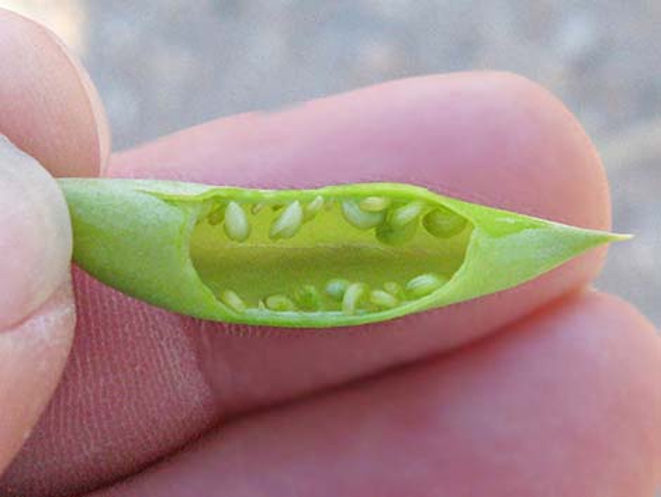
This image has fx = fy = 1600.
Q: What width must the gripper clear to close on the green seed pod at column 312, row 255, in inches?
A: 0.4 in
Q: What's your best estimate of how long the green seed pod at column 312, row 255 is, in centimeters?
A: 4.3 cm
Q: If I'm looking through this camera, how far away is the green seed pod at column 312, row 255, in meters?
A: 0.133 m
